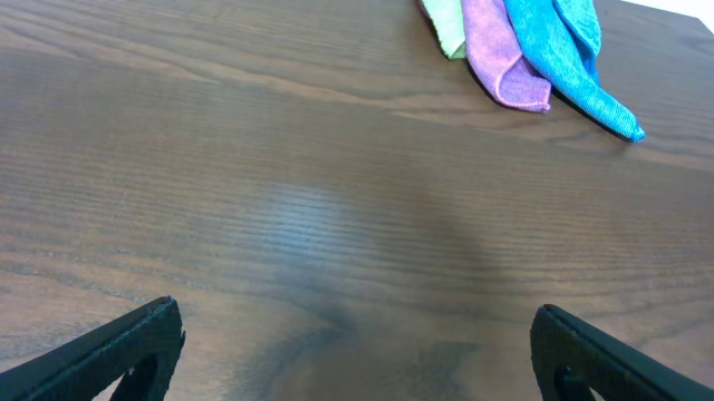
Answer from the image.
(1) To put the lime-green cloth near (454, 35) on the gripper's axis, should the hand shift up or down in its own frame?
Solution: up
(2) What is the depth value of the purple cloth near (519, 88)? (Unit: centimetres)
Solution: 33.4 cm
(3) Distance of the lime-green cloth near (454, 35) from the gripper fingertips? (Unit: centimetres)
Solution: 33.4 cm
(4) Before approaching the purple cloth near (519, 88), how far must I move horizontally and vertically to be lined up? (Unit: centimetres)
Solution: 15.2 cm to the right, then 2.5 cm up
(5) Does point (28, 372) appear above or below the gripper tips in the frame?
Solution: below
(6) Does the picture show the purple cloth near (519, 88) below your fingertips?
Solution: no
